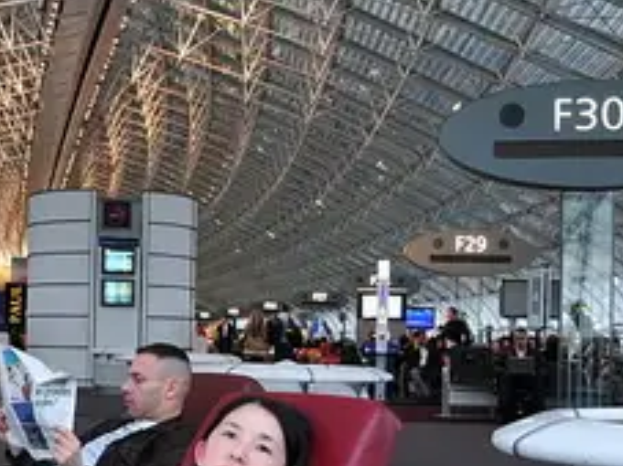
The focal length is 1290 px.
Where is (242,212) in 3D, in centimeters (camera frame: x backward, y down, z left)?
(-6286, -99, 337)

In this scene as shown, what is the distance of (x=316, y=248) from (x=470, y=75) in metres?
32.9

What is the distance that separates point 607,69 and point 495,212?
16.8 metres

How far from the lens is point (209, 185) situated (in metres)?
60.6

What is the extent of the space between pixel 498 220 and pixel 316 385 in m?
37.1

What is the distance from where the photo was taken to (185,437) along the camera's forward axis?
4.00 meters

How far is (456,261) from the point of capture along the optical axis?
31.3 m

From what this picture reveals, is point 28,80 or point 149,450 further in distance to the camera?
point 28,80

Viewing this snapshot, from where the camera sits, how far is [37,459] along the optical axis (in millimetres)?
4282

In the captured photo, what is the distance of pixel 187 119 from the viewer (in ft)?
167

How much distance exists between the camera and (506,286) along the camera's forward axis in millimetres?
26650

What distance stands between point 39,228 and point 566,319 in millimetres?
9512

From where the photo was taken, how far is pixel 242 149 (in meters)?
48.1

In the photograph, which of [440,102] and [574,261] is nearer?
[574,261]

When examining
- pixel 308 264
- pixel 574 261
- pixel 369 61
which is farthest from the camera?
pixel 308 264

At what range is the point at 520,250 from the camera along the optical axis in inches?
1277

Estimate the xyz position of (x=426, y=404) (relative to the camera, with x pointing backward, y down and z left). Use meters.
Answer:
(-25.14, 3.32, -2.20)

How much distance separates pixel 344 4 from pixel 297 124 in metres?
11.6

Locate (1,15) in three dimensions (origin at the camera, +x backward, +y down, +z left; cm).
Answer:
(-3967, -677, 961)

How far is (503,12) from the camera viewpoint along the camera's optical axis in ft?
96.0

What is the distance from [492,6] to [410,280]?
61.7ft

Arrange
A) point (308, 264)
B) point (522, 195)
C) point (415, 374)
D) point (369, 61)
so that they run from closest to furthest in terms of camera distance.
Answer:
point (415, 374) → point (369, 61) → point (522, 195) → point (308, 264)

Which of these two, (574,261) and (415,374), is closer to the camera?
(574,261)
